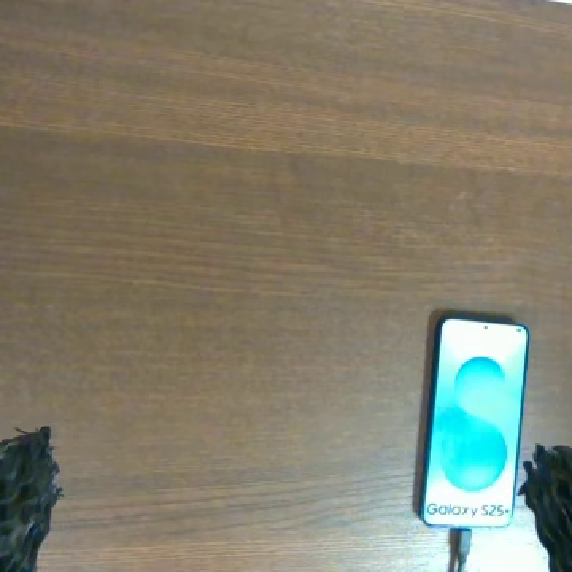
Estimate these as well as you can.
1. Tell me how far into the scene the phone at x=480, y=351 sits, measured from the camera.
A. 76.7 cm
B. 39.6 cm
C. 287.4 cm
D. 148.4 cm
B. 39.6 cm
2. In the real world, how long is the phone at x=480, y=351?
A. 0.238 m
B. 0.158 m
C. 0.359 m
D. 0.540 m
B. 0.158 m
